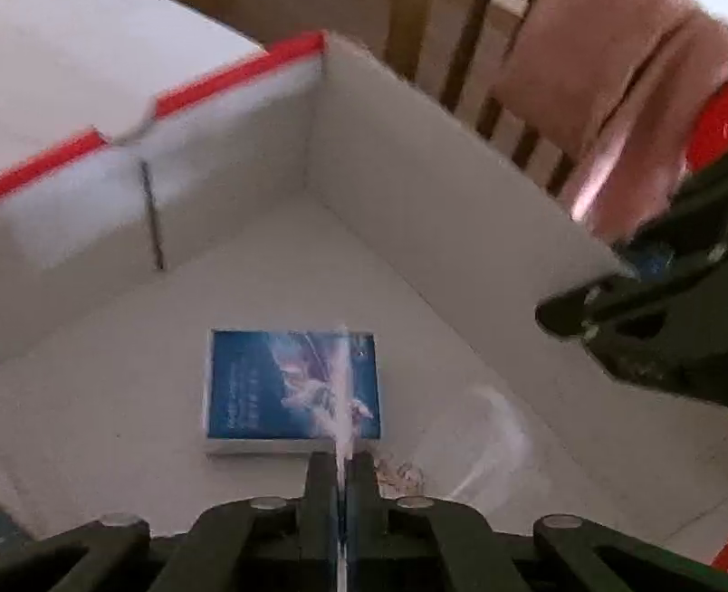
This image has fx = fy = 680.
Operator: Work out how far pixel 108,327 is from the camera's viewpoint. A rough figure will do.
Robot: I'd estimate 12 in.
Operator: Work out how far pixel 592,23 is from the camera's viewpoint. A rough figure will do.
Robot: I'd estimate 23 in.
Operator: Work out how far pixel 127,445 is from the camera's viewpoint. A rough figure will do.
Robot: I'd estimate 11 in.
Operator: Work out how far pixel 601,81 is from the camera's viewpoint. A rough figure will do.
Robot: I'd estimate 24 in.
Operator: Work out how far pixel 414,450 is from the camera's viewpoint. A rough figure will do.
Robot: I'd estimate 12 in.
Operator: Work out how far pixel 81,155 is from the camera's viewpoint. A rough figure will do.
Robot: I'd estimate 10 in.
